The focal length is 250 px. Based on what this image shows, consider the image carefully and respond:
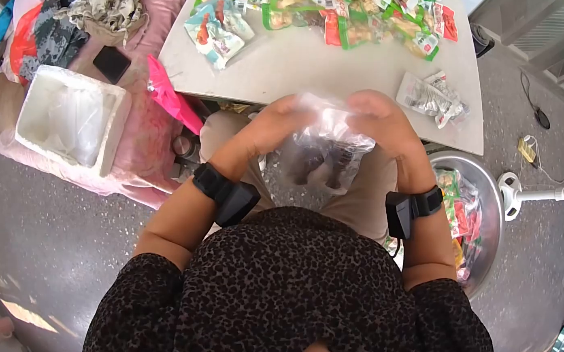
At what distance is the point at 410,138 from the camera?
28.3 cm

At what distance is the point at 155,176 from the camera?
61.6cm

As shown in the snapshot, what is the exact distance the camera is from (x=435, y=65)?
0.463 meters

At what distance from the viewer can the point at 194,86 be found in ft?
1.517

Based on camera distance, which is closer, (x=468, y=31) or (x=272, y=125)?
(x=272, y=125)

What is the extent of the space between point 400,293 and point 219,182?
26.0 centimetres

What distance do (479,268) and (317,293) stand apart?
1.083 m

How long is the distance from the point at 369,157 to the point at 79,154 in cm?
65.5

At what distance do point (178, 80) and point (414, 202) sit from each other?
49.8 cm

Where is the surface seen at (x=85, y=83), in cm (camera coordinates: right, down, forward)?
(-48.7, -21.4, 43.2)

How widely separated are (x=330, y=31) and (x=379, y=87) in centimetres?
16.1

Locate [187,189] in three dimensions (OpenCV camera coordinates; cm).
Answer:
(-12.7, 2.0, 31.8)

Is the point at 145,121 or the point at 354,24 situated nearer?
the point at 354,24

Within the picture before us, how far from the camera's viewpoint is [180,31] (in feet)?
1.529

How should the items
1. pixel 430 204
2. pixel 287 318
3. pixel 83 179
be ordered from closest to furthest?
1. pixel 287 318
2. pixel 430 204
3. pixel 83 179

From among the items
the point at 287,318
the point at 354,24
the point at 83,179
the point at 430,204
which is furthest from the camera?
the point at 83,179

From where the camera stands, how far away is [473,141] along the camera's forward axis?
0.454 metres

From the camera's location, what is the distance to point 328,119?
0.322 meters

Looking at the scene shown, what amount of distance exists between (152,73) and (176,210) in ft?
1.141

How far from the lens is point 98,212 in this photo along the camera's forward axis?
0.903m

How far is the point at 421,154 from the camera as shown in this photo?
11.35 inches

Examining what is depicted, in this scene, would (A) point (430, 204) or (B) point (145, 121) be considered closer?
(A) point (430, 204)

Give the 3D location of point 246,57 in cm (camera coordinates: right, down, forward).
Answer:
(-7.6, -24.0, 46.2)
